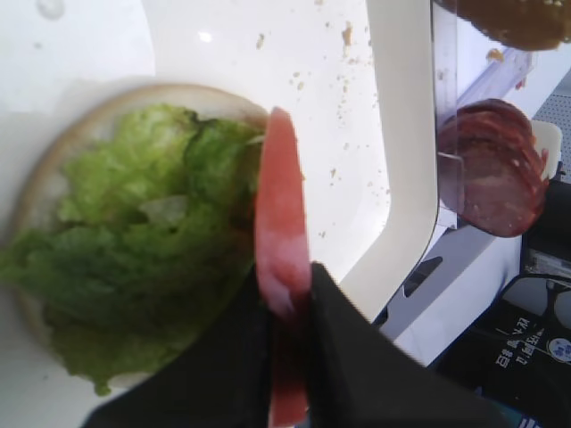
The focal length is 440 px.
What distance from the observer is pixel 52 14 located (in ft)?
0.327

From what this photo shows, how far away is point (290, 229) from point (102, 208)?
0.146 feet

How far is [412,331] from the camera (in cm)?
45.7

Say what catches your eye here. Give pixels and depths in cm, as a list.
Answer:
- red tomato slice (279,215): 9.9 cm
- lettuce (133,241): 10.4 cm

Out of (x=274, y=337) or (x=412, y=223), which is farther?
(x=412, y=223)

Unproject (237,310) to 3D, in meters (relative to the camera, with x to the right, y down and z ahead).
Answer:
(-0.010, 0.024, 0.089)

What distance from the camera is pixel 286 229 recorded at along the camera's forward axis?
0.321 ft

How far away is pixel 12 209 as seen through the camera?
10.5cm

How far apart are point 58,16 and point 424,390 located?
0.106 m

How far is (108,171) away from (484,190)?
7.66 inches

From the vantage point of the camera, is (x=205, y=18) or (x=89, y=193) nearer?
(x=89, y=193)

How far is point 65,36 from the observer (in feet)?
0.338

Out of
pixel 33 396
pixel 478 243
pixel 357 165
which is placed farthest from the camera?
pixel 478 243

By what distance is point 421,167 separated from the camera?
0.736 ft

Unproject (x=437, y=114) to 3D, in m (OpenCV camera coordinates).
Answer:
(0.071, -0.037, 0.205)

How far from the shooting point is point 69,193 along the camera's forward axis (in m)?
0.100

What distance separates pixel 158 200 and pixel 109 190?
0.011m

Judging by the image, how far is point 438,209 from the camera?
0.787ft
